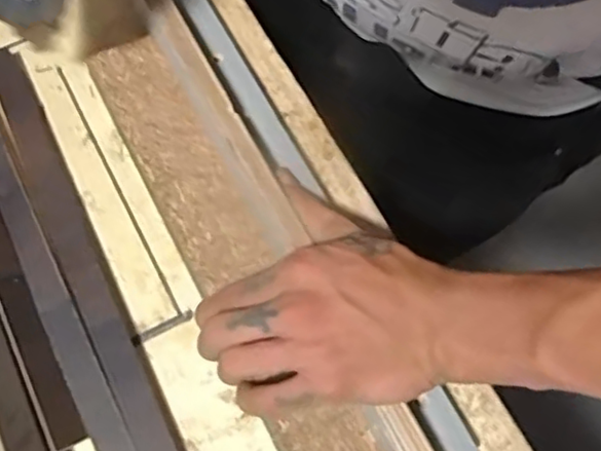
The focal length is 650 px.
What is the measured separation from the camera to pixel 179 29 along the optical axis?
414 millimetres

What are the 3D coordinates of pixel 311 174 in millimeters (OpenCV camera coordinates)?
(6, -35, 438)

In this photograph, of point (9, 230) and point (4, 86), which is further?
point (4, 86)

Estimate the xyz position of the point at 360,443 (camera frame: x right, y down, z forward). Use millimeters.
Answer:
(30, 118, 373)

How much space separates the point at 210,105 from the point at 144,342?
152mm

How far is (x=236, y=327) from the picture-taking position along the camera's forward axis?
1.106 ft

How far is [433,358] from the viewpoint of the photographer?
1.125ft

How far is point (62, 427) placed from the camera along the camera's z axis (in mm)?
351

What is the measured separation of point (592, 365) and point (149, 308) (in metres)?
0.235

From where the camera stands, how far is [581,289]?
0.298m

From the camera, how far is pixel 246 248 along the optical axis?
40.1 centimetres

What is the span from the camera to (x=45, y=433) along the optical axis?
345mm

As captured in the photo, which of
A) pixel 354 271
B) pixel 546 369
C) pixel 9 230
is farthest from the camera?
pixel 9 230

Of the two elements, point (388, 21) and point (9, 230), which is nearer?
point (388, 21)

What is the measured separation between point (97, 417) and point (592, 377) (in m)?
0.245

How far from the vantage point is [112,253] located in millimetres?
403

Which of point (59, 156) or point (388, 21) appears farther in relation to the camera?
point (59, 156)

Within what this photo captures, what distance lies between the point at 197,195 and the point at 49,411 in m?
0.154

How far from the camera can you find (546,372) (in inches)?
12.20

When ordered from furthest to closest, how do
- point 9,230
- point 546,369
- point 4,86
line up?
1. point 4,86
2. point 9,230
3. point 546,369

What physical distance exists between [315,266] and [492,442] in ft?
0.516

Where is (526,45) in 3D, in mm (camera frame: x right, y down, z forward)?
(92, -75, 285)

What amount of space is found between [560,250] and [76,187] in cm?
121.6
